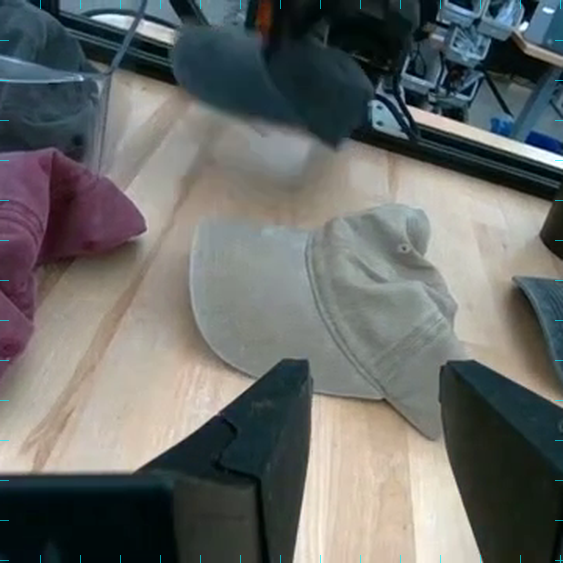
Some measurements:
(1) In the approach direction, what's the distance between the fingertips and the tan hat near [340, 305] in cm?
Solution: roughly 19.5 cm
